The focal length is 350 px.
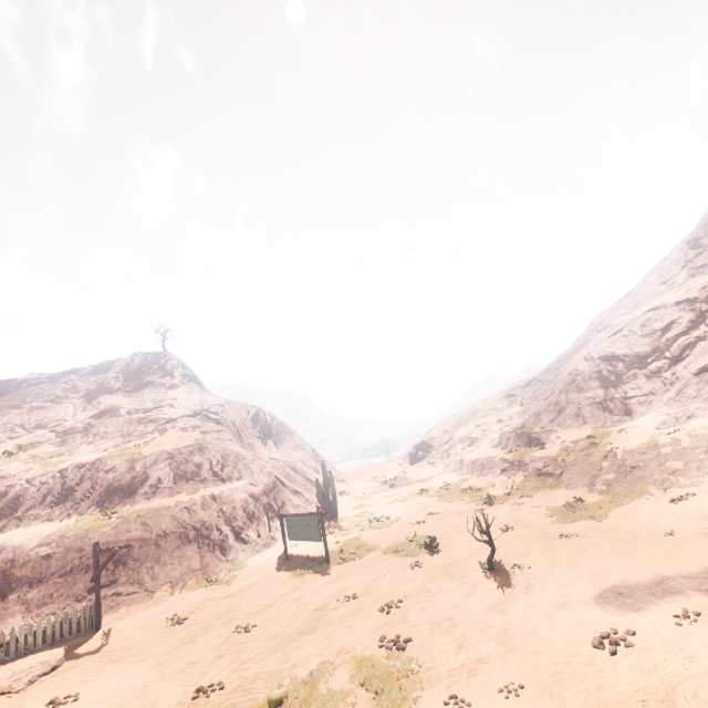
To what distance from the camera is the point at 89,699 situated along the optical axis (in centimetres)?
901

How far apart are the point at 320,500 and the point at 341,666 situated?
17.5 metres

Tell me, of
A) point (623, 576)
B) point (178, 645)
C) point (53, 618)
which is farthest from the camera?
point (53, 618)

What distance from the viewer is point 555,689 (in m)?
6.36

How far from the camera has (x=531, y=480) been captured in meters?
21.9

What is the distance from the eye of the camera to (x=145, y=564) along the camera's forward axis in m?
16.2

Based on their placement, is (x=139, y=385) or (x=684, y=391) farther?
(x=139, y=385)

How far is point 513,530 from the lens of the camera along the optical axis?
15203 mm

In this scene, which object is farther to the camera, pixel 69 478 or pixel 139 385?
pixel 139 385

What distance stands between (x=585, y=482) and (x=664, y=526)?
7.08m

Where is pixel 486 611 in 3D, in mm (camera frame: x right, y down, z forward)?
(3518, 6846, 9422)

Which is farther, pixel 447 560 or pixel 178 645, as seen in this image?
pixel 447 560

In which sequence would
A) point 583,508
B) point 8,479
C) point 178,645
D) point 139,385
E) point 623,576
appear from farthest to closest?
point 139,385, point 8,479, point 583,508, point 178,645, point 623,576

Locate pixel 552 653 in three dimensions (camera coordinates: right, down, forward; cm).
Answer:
(409, 616, 729)

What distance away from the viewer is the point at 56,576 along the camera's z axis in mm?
15148

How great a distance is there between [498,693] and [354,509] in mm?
21954

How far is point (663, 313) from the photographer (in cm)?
2466

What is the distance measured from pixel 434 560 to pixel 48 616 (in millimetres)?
15346

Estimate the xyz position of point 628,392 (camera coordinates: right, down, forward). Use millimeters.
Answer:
(19135, 2657, 24641)

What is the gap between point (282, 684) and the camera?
7.92m

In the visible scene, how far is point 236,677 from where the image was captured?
8750mm

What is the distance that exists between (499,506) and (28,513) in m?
26.5

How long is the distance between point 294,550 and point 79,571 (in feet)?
31.2
